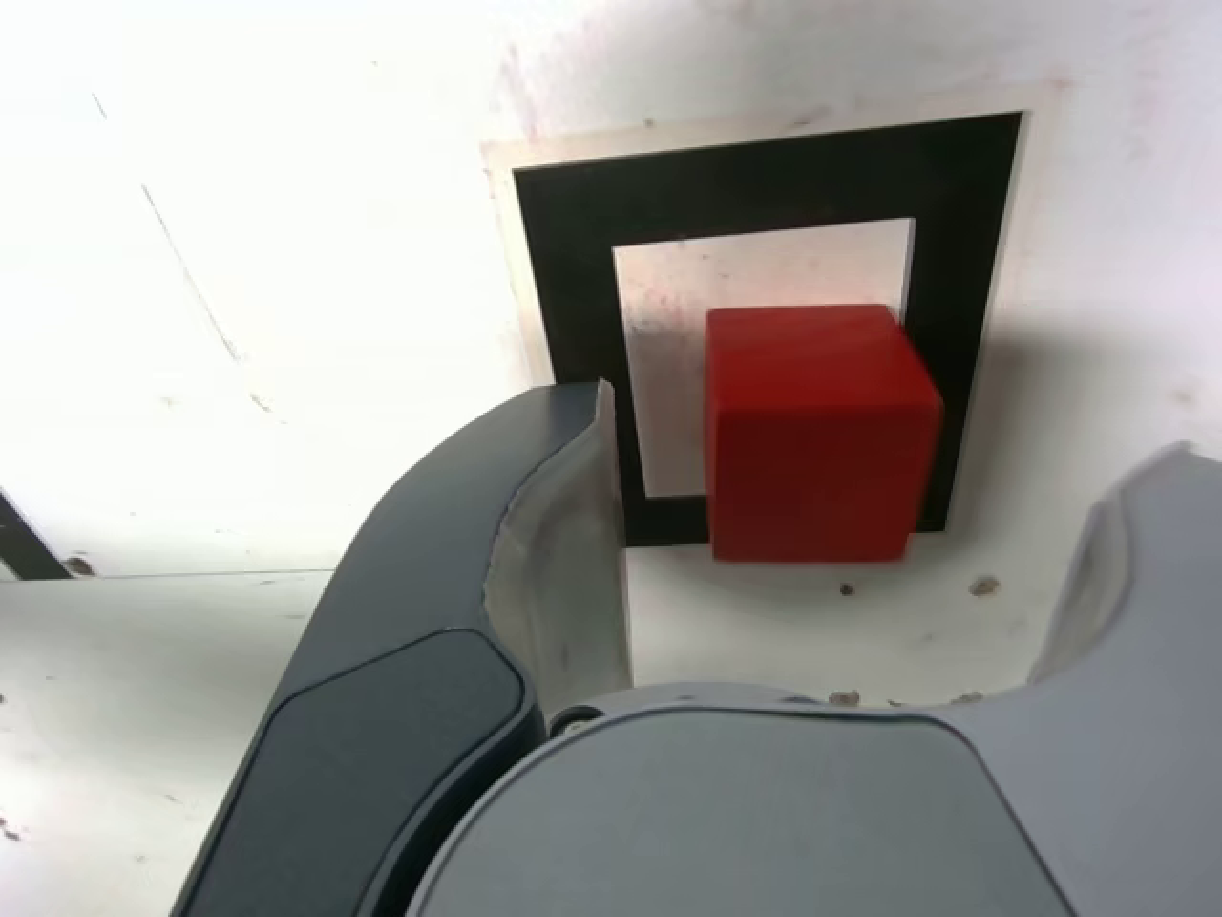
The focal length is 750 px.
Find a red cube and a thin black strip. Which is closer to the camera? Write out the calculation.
Red cube: pixel (821, 396), depth ≈ 13.5 cm
Thin black strip: pixel (41, 558), depth ≈ 23.4 cm
Comparison: 13.5 < 23.4
Answer: red cube
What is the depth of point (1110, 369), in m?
0.168
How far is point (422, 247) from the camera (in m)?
0.161
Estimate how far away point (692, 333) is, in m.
0.170
